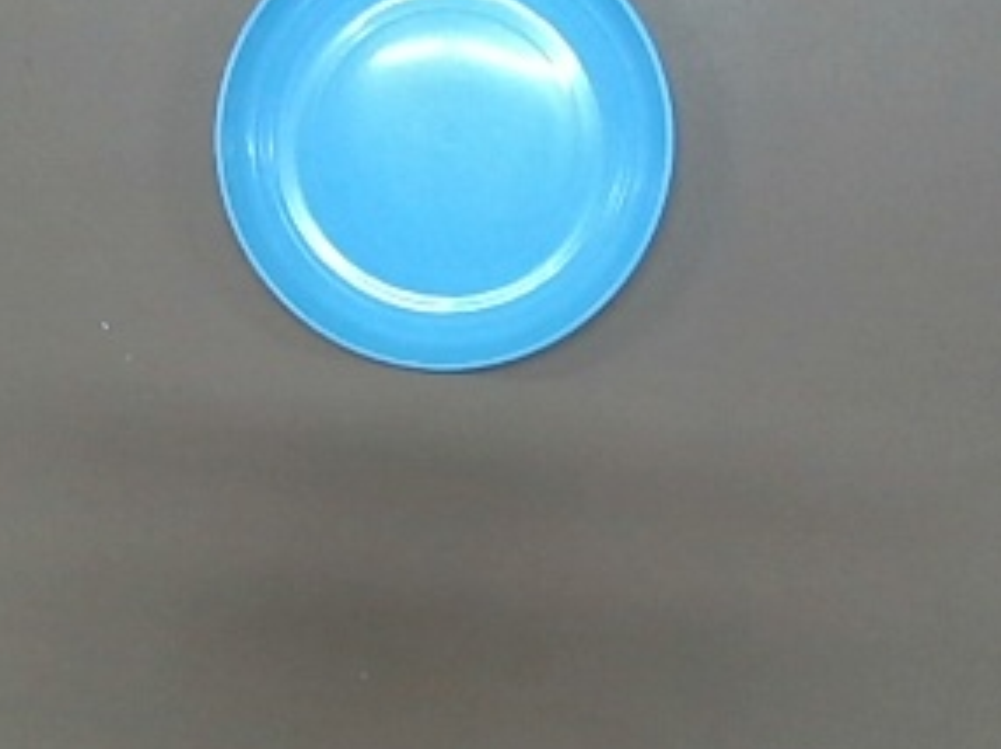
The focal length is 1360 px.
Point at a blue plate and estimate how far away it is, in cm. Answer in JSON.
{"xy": [446, 120], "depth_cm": 59.6}
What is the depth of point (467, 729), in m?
0.63
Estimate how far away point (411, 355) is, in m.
0.60
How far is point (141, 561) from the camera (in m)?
0.63
